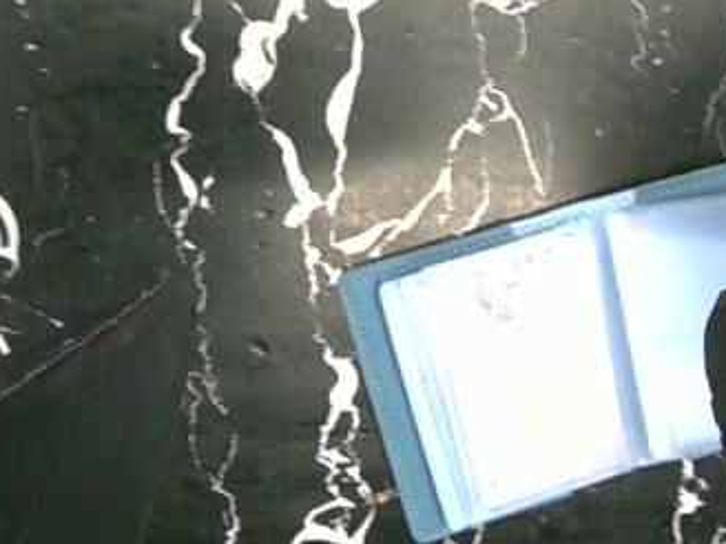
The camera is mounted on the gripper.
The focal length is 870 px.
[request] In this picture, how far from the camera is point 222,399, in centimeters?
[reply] ~28.5 centimeters
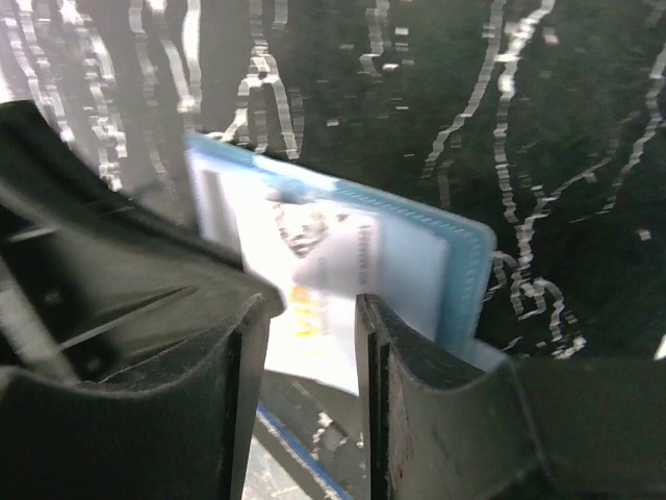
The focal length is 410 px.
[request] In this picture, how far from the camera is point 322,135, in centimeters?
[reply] ~14.1 centimeters
